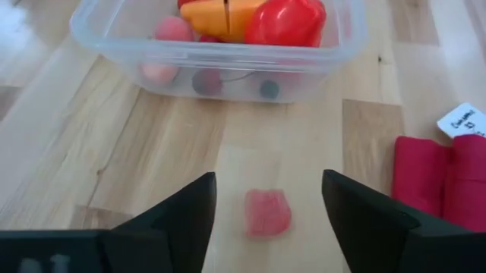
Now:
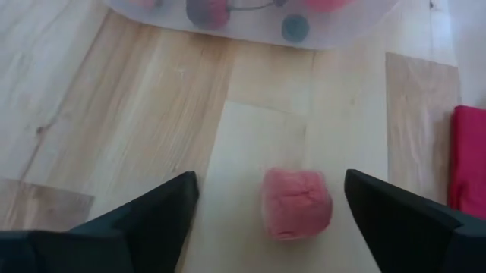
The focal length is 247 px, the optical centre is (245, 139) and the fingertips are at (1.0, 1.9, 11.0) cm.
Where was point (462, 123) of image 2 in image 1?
[401, 149]
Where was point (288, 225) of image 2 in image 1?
[261, 227]
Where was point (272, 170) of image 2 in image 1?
[252, 190]
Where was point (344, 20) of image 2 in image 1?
[303, 81]
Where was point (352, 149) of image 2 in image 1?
[313, 173]
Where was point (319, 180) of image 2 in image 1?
[280, 195]
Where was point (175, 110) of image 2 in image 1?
[186, 153]
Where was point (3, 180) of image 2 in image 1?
[76, 206]
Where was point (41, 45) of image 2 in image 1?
[99, 115]
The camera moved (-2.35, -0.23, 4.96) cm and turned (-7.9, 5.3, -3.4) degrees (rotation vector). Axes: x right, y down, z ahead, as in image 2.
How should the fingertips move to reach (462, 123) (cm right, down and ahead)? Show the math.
Match in image 1: (401, 149)
Lens distortion: small
With the camera's turn undone = (401, 149) rotated by (7.9, -5.3, 3.4) degrees = (371, 123)
Disparity in x = 371 - 462 = -91 px
Pixels from centre = 371 - 245 = 126 px
Depth = (focal length × move right - pixels from centre × move ahead) / disparity = (247 × (-2.35) - 126 × 4.96) / (-91) = (-580.45 - 624.96) / (-91) = -1205.41 / (-91) = 13.2 cm
Right of the camera ≈ 11.8 cm
Down from the camera ≈ -0.9 cm
From the fingertips = (right, down, depth) - fingertips = (11.8, -0.9, 13.2) - (1.0, 1.9, 11.0) = (10.8, -2.8, 2.2) cm
If I closed now, would that point be between the fingertips? no
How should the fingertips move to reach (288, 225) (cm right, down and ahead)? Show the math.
Match in image 1: (261, 227)
Lens distortion: small
With the camera's turn undone = (261, 227) rotated by (7.9, -5.3, 3.4) degrees = (234, 190)
Disparity in x = 234 - 288 = -54 px
Pixels from centre = 234 - 245 = -11 px
Depth = (focal length × move right - pixels from centre × move ahead) / disparity = (247 × (-2.35) - (-11) × 4.96) / (-54) = (-580.45 - (-54.56)) / (-54) = -525.89 / (-54) = 9.7 cm
Right of the camera = (x - centre x) × depth / focal length = (288 - 245) × 9.7 / 247 = 1.7 cm
Down from the camera = (y - centre y) × depth / focal length = (225 - 139) × 9.7 / 247 = 3.4 cm
From the fingertips = (right, down, depth) - fingertips = (1.7, 3.4, 9.7) - (1.0, 1.9, 11.0) = (0.7, 1.5, -1.3) cm
If I closed now, would that point be between the fingertips? maybe
